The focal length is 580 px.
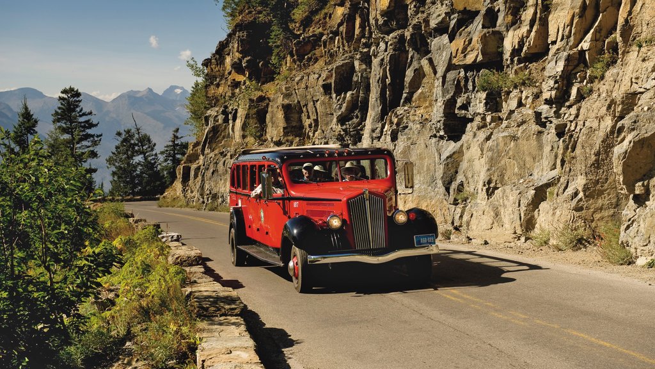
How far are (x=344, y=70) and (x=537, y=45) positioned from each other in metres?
17.9

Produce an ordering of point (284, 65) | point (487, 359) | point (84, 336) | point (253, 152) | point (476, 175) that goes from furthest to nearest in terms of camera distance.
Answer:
point (284, 65) → point (476, 175) → point (253, 152) → point (84, 336) → point (487, 359)

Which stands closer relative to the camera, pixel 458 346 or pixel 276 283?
pixel 458 346

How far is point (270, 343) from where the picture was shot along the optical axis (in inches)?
296

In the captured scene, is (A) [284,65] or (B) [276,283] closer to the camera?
(B) [276,283]

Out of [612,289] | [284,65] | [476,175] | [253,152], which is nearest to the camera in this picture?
[612,289]

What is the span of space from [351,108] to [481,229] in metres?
17.5

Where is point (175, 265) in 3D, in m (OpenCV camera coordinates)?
(-2.97, 1.58, 11.34)

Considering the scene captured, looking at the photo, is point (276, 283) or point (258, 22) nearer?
point (276, 283)

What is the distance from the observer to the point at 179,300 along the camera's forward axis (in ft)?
29.1

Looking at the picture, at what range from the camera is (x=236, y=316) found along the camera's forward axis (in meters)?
7.86

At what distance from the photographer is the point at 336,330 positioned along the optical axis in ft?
26.1

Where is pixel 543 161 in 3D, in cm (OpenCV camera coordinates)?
(610, -66, 1638)

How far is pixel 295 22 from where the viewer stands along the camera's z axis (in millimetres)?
52938

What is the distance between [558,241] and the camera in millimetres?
14047

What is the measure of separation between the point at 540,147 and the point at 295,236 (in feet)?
31.2

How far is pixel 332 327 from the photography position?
26.7 feet

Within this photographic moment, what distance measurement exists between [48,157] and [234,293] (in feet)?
11.2

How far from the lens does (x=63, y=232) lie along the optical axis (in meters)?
8.26

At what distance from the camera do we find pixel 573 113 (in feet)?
51.2

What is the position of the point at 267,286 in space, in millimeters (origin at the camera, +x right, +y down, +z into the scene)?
(-1196, 2040, 11594)

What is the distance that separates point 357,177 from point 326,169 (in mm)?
683

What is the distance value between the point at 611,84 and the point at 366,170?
741cm
